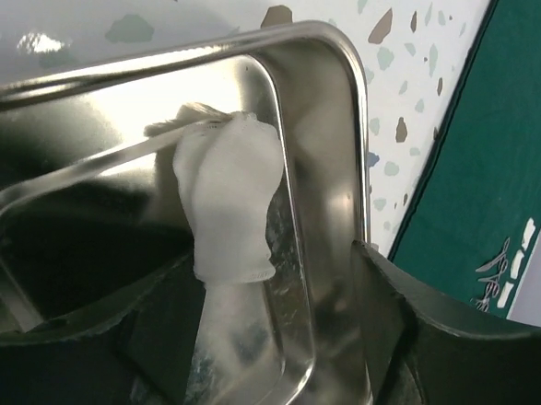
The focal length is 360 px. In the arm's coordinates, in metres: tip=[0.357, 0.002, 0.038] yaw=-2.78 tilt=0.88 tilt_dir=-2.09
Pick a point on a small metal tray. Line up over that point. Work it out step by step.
Small metal tray: at (279, 340)
Going straight down, the gripper lands at: (240, 224)
Gap right in the image ~ 0.025 m
Gap up in the image ~ -0.084 m
Image right, in the arm's axes = (cos(yaw), sin(yaw)) = (cos(-2.78), sin(-2.78)) = (-0.935, -0.354)
Image up, in the arm's axes = (-sin(yaw), cos(yaw)) = (0.354, -0.935)
Move = gap right * image right + gap up * image up = 0.025 * (-0.935, -0.354) + (-0.084) * (0.354, -0.935) = (-0.053, 0.070) m
New position = tip + move = (0.357, 0.002) + (-0.053, 0.070) = (0.304, 0.072) m
Distance to move = sqrt((-0.053)**2 + 0.070**2) = 0.088 m
Already lined up (within 0.02 m)? 0.088 >= 0.02, so no
